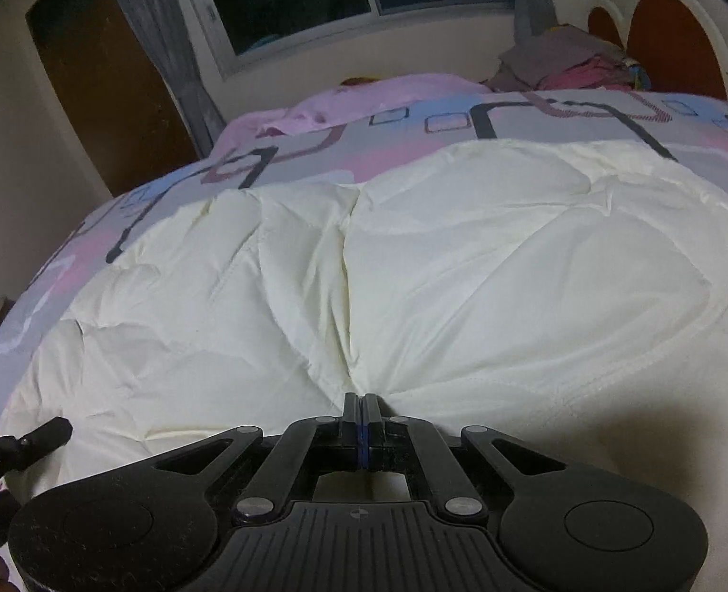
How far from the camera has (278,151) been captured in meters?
0.546

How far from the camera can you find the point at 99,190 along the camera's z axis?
6.695 feet

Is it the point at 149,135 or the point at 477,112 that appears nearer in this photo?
the point at 477,112

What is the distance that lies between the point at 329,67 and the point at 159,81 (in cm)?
100.8

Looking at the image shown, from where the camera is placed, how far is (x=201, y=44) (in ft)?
4.860

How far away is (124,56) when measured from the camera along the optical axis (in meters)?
1.402

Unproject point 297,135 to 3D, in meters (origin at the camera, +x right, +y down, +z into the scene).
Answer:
(-0.117, -0.285, 0.581)

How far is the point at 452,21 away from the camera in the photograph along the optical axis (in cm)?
142.4

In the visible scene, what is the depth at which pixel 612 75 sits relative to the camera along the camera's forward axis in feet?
3.036

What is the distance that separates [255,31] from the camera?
59.17 inches

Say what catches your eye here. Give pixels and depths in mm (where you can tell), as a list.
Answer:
- pink cloth (384, 94): 756 mm
- brown door (103, 94): 1552 mm
- large white quilted garment (408, 256)

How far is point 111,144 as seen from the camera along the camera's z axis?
5.940 feet

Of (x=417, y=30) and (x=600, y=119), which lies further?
(x=417, y=30)

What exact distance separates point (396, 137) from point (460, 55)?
5.252ft

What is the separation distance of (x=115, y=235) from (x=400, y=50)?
5.570 ft

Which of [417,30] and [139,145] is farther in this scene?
[139,145]

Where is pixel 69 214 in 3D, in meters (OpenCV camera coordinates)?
(-2.044, -0.609, 1.810)

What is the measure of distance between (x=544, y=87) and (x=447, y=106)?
36.59 inches
